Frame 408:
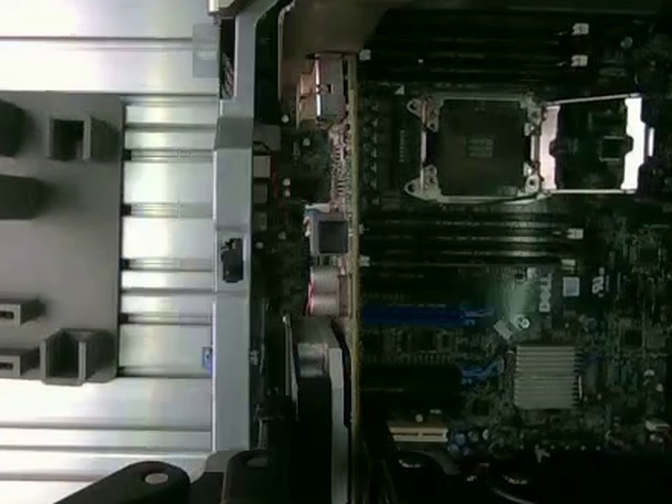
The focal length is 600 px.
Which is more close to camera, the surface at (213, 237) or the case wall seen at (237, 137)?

case wall seen at (237, 137)

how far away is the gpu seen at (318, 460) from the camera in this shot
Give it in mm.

134

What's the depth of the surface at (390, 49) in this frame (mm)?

411

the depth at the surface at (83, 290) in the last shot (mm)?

425

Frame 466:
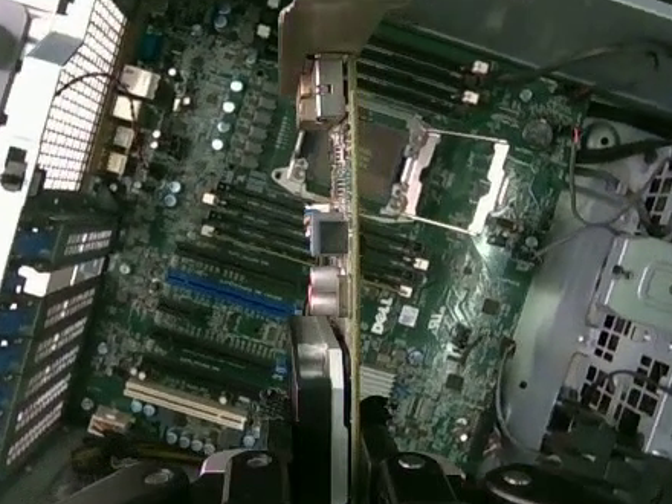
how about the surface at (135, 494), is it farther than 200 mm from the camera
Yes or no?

No

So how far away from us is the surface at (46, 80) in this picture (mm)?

252

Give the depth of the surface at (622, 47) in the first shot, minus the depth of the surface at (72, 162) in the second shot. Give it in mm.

84

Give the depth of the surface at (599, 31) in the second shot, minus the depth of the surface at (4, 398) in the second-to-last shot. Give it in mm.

-107

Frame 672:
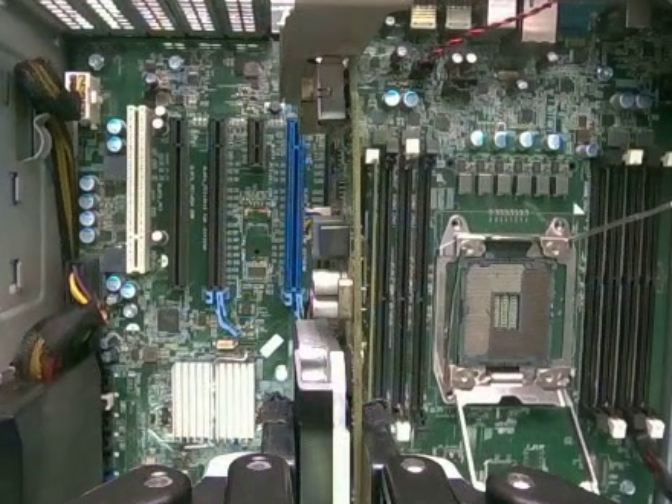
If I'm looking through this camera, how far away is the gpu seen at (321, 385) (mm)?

132

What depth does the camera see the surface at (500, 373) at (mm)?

335

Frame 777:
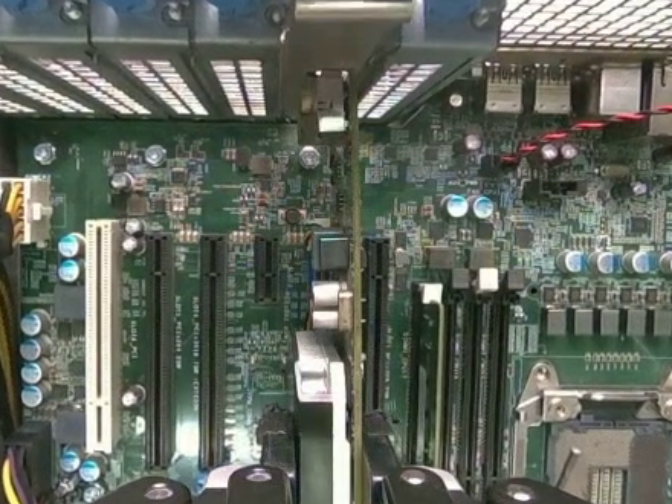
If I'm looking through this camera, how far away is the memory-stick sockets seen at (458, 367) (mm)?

240

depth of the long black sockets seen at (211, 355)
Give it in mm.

230

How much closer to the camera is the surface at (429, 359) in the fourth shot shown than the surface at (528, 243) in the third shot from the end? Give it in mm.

210

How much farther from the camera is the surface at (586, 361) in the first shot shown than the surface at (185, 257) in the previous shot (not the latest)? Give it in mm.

126

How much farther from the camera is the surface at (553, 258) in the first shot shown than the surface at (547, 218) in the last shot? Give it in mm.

192

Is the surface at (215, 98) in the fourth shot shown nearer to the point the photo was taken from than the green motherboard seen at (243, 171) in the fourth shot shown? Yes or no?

Yes

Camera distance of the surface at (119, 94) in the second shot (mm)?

372

